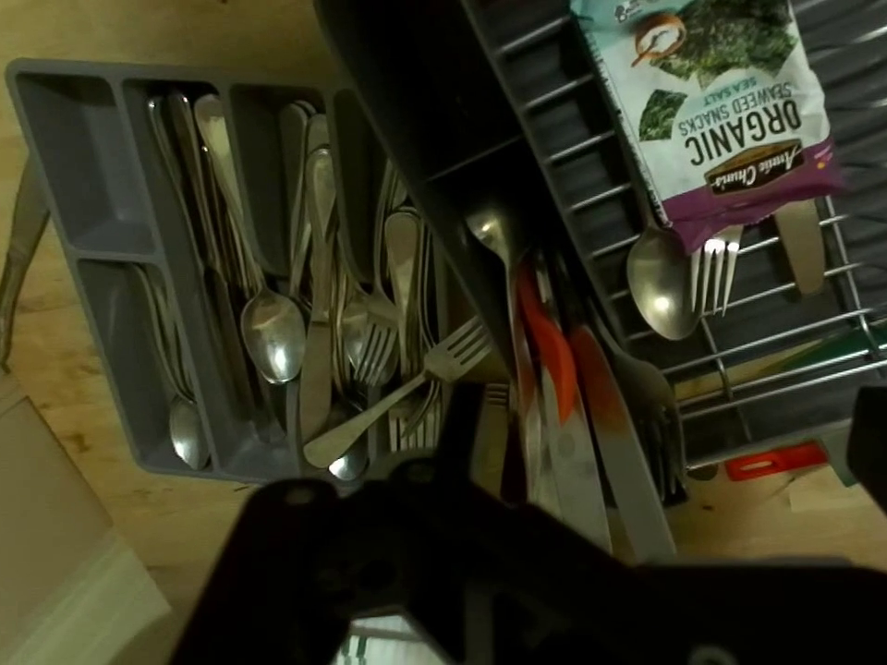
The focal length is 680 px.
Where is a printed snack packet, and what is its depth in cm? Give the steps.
Pixel: (711, 84)
Endpoints: (623, 129), (805, 54)
Apparent size = √((805 - 623)² + (129 - 54)²) = 197 px
True size ≈ 8.3 cm
Distance from the camera = focal length × true size / apparent size = 680 × 8.3 / 197 = 28.6 cm
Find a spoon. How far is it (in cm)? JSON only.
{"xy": [272, 317], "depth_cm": 46.6}
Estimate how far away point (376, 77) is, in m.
0.280
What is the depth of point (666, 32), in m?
0.298
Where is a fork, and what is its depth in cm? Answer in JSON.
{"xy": [448, 361], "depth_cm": 44.7}
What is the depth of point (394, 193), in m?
0.434
